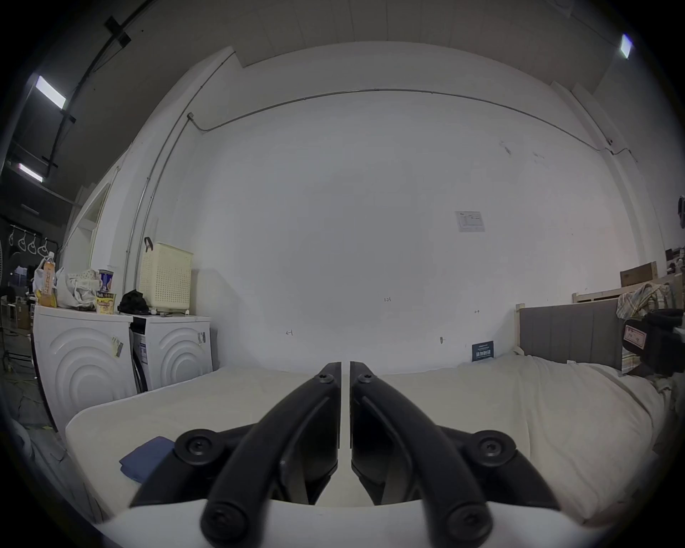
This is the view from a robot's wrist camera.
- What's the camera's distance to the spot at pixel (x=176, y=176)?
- 5.3 ft.
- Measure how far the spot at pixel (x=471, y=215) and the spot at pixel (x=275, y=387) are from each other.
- 5.4 ft.
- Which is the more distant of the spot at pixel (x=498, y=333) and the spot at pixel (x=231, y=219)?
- The spot at pixel (x=231, y=219).
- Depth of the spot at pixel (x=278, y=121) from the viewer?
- 5.5 ft.
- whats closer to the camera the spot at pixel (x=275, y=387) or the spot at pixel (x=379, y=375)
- The spot at pixel (x=275, y=387).
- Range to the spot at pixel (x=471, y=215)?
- 4.1 ft.
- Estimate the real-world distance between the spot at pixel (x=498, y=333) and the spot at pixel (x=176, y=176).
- 11.0 ft.
